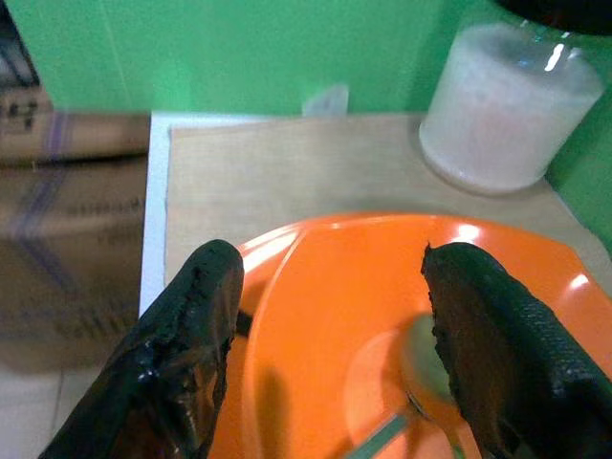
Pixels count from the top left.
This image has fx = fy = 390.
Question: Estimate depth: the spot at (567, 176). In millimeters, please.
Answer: 288 mm

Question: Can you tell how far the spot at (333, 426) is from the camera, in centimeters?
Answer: 19.1 cm

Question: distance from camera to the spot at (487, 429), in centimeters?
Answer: 7.1 cm

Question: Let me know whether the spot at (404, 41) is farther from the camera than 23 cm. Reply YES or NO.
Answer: YES

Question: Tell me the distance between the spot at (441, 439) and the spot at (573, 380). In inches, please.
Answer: 6.3 in

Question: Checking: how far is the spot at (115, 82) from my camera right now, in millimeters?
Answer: 318 mm

